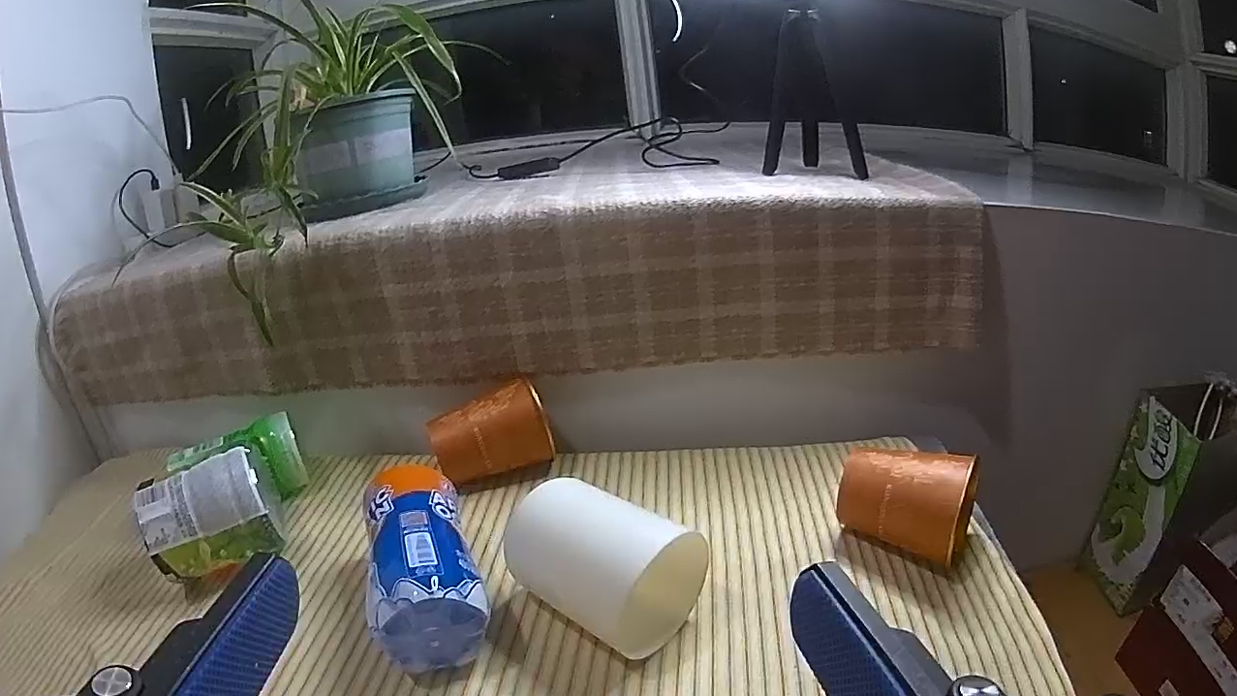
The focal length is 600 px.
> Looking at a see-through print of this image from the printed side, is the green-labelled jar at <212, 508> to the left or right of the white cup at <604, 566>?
Left.
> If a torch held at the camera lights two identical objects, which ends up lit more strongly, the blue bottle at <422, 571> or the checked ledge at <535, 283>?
The blue bottle.
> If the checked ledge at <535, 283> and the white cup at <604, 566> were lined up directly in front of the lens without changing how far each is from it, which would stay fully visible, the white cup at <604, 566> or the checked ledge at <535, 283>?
The white cup.
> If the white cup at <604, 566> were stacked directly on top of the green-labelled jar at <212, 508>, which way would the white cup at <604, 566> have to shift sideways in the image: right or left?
Left.
